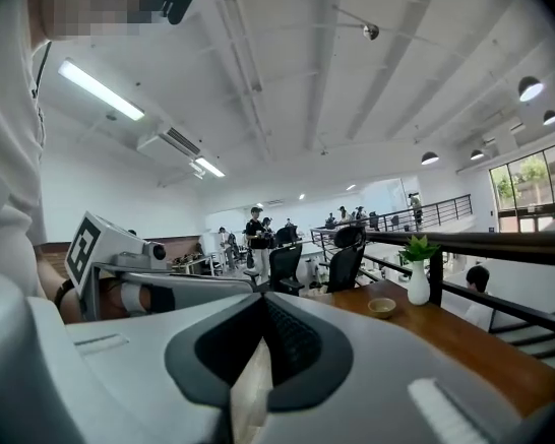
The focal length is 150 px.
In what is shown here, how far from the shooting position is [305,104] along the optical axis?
2.81 meters

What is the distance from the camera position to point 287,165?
4.84 meters

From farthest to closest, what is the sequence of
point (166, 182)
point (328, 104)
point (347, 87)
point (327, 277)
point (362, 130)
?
point (362, 130) > point (166, 182) > point (328, 104) > point (347, 87) > point (327, 277)

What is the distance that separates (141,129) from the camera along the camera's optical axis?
1887 millimetres

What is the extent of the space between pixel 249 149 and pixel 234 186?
1.46 m

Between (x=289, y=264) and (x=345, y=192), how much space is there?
4.55m

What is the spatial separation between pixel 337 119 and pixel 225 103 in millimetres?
2894

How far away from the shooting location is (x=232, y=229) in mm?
5293

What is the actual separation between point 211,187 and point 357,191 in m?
5.22

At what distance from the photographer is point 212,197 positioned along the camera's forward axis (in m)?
5.04

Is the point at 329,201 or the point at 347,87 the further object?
the point at 329,201

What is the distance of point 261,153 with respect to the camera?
4.35 metres

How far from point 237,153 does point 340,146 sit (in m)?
3.29

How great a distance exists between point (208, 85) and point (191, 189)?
3.60 meters

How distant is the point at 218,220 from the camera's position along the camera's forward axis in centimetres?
523.1

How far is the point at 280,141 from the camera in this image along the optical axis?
404.7 centimetres

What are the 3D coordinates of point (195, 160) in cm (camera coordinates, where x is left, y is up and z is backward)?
(164.6, 126.4, -273.5)

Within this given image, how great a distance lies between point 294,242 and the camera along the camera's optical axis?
1728mm

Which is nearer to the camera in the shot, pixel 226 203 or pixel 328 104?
pixel 328 104

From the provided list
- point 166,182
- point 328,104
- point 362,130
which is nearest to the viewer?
point 328,104

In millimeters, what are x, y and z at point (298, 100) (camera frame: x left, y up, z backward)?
(-471, 2496, -2661)

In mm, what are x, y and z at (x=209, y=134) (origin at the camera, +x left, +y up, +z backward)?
(1465, 1936, -2917)

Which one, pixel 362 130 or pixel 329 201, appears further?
pixel 329 201
